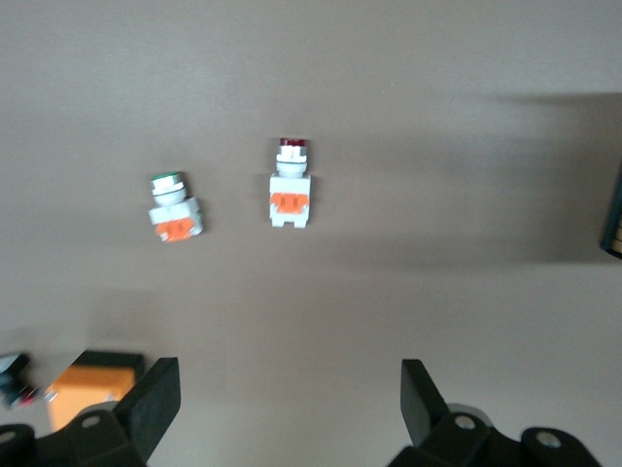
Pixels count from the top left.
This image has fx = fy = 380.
Prompt: Estimate the camera's range to the spot at (475, 264).
(A) 66.6 centimetres
(B) 110.5 centimetres
(C) 40.2 centimetres
Response: C

Prompt: What distance separates the spot at (42, 155) from the camera?
(A) 9.8 centimetres
(B) 18.9 centimetres
(C) 5.1 centimetres
(D) 36.2 centimetres
Response: D

Prompt: What distance is there between the spot at (428, 208) and the spot at (373, 163)?
(A) 7.3 centimetres
(B) 4.5 centimetres
Response: A

